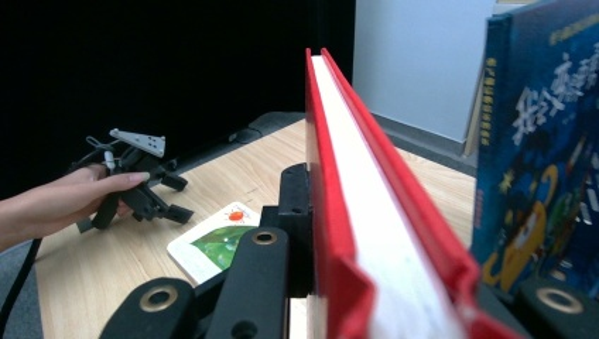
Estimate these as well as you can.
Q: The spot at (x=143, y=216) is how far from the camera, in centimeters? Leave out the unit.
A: 44.6
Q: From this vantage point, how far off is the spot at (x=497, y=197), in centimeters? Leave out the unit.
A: 19.3
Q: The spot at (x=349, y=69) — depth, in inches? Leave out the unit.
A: 63.5
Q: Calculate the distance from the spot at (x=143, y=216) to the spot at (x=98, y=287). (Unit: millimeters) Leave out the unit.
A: 104
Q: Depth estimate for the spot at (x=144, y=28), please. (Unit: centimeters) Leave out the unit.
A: 123.1
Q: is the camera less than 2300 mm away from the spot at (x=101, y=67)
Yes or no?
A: yes
